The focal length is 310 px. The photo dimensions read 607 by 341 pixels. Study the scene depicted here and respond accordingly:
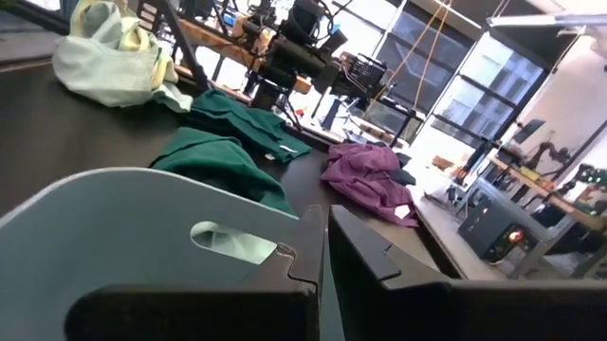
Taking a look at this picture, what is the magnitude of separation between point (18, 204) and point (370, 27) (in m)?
4.702

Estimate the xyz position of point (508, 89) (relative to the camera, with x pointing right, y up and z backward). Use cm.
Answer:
(298.5, 118.7, -442.0)

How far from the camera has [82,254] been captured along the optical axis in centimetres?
15.4

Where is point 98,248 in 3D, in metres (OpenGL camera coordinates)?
(-0.110, -0.042, -0.163)

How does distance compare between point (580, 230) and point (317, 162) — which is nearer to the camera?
point (317, 162)

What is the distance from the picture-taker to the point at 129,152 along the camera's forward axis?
0.395 m

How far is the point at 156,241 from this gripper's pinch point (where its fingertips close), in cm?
13.3

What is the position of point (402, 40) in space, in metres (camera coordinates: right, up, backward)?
(1.425, 1.880, -4.385)

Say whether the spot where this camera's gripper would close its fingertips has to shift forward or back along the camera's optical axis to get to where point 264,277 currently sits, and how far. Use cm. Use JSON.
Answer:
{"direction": "back", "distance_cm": 5.0}

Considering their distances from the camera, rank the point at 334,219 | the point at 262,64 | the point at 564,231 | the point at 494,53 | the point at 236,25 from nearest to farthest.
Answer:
the point at 334,219
the point at 262,64
the point at 236,25
the point at 564,231
the point at 494,53

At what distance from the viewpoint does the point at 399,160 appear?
2.389 feet

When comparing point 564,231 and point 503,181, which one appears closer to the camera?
point 564,231

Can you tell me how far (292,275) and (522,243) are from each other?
12.092ft

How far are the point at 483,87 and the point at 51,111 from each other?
519.8 centimetres

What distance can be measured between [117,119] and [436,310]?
514 millimetres

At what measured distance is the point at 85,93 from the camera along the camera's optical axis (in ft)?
1.488

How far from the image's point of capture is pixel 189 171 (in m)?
0.283

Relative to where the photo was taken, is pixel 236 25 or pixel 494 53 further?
pixel 494 53

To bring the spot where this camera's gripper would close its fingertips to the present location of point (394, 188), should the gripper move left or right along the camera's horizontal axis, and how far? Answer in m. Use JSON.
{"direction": "right", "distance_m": 0.175}

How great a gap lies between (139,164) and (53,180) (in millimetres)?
96

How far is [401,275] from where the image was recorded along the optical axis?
6.0cm

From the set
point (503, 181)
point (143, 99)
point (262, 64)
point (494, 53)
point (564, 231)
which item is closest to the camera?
point (143, 99)

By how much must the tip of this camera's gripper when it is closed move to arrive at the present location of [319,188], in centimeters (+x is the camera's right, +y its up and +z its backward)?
(1.9, -1.3, -46.9)

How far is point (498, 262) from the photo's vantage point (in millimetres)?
3096

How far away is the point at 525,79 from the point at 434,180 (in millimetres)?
1901

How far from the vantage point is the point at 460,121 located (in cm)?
469.5

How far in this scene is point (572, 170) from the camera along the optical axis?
3.417 metres
